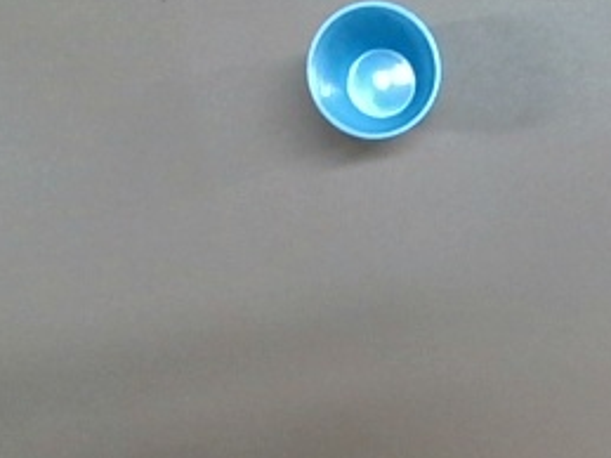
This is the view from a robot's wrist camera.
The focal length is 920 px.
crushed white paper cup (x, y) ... can't see any crushed white paper cup
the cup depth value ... 0.623 m
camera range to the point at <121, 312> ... 0.690 m
